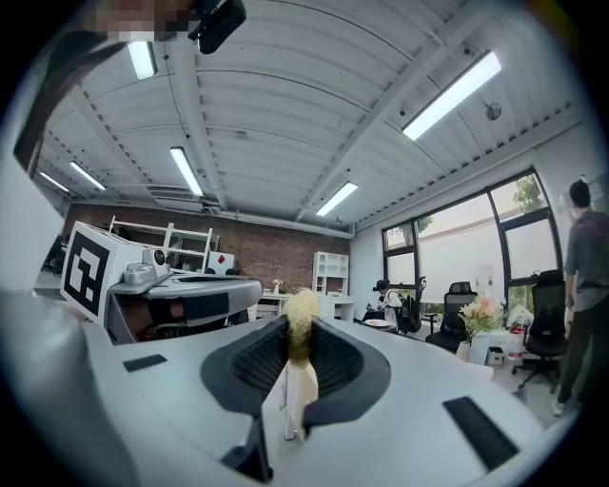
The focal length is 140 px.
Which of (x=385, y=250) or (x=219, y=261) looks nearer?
(x=219, y=261)

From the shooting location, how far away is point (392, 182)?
2.147 metres

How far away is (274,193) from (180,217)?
2.509 metres

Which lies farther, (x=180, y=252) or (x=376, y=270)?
(x=376, y=270)

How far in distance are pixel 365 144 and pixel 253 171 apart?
1.753 meters

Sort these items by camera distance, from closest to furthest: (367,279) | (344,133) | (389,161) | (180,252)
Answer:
(344,133)
(389,161)
(180,252)
(367,279)

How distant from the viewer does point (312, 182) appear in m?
2.407

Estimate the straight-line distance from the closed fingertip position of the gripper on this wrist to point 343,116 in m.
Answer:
1.899

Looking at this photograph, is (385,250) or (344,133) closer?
(344,133)

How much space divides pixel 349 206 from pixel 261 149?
2250mm

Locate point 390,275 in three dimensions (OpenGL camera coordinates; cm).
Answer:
(216.4, -69.9, -309.2)

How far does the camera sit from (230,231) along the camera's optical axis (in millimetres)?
3301

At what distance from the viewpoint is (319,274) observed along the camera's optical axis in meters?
3.597

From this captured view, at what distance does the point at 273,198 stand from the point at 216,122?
182.7 cm

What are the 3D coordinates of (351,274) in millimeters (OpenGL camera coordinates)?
(1466, -809, -3961)

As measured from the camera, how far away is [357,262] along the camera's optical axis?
3847 mm

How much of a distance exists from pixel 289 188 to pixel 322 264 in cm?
204.7

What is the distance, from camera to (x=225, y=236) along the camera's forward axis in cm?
324.9

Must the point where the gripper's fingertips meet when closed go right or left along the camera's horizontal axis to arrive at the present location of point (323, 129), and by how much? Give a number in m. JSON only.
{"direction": "right", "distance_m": 0.272}

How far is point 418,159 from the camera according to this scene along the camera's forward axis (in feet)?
5.067

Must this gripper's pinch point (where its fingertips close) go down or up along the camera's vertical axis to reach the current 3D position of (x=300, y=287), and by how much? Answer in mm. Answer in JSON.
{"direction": "down", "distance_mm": 995}

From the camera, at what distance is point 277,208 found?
3381mm

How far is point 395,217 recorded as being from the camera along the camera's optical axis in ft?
9.614

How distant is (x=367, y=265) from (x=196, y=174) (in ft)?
13.990

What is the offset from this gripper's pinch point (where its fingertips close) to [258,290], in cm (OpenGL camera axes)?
(-3.2, 1.2, -2.1)

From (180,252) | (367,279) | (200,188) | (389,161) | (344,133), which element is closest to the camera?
(344,133)

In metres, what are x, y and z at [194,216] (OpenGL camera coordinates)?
(-2.638, 0.749, -3.071)
